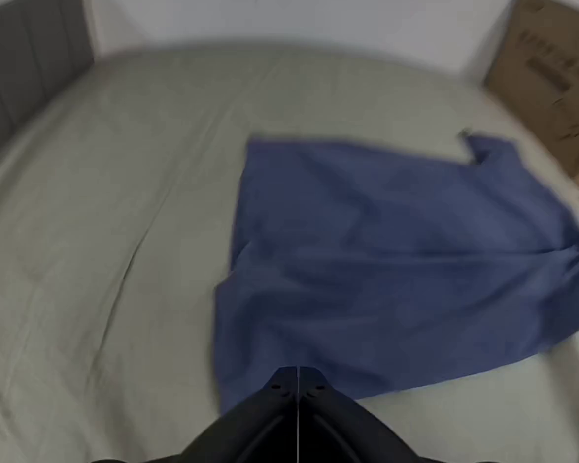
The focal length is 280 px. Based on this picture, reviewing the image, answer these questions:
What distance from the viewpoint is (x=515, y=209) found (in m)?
0.325

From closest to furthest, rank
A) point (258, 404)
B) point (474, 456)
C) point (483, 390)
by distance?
point (258, 404), point (474, 456), point (483, 390)

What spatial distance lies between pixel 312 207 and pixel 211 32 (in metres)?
0.740

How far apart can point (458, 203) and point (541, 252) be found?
15.4cm

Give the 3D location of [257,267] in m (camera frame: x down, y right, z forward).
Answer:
(0.033, -0.029, 0.250)

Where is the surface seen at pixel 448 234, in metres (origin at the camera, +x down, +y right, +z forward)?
(0.002, 0.175, 0.277)

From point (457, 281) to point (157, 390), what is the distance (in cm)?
29.3

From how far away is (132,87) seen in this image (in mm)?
456

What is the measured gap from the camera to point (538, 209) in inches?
13.20

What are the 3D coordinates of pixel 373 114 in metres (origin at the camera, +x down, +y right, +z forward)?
(-0.197, 0.138, 0.430)

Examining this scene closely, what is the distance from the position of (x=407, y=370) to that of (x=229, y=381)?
14.5 centimetres

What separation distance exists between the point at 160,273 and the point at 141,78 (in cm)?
47.3

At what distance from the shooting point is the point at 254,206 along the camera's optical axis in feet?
0.956

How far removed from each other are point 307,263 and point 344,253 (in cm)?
3.6

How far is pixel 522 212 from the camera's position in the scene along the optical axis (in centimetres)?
32.4

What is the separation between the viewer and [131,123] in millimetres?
379

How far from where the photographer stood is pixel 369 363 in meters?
0.204

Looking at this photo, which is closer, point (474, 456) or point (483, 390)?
point (474, 456)

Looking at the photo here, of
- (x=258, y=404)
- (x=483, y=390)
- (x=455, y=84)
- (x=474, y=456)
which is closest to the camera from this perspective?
(x=258, y=404)

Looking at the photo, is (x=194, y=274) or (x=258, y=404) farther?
(x=194, y=274)

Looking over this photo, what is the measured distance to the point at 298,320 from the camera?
0.727 feet

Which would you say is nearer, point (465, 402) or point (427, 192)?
point (465, 402)

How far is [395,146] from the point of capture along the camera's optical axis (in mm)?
381
